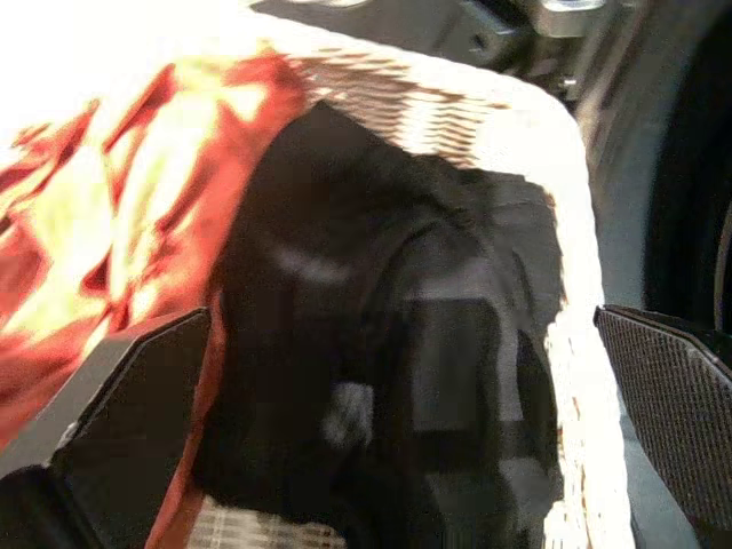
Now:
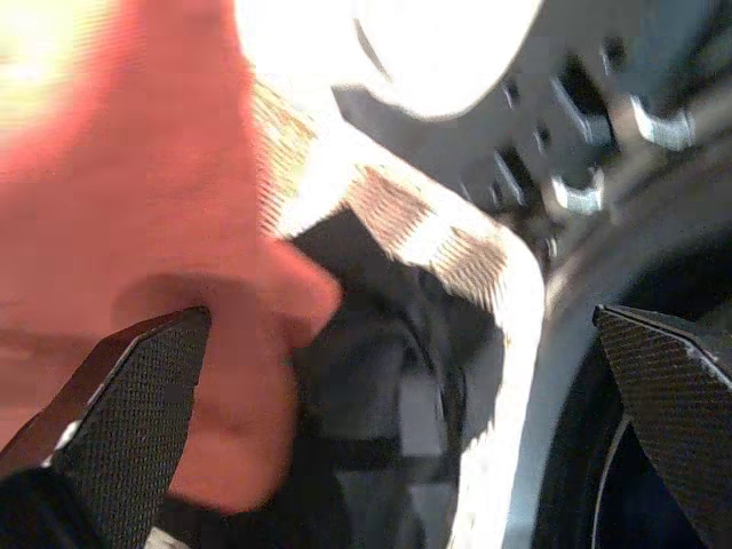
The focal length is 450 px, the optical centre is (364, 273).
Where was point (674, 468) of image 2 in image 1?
on the gripper
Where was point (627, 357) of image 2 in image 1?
on the gripper
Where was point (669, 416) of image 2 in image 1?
on the gripper
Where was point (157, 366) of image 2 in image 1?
on the gripper
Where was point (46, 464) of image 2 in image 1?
on the gripper
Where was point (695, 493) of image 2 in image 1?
on the gripper
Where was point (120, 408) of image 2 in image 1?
on the gripper
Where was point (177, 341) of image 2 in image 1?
on the gripper
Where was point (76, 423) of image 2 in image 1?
on the gripper
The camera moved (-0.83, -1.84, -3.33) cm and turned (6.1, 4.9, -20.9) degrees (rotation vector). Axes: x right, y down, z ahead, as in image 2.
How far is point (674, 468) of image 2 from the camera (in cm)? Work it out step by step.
Match in image 1: it moves with the camera, so can't triangulate
Depth by eye ≈ 8.1 cm
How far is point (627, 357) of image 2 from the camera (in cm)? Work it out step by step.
Match in image 1: it moves with the camera, so can't triangulate
Depth by eye ≈ 9.5 cm
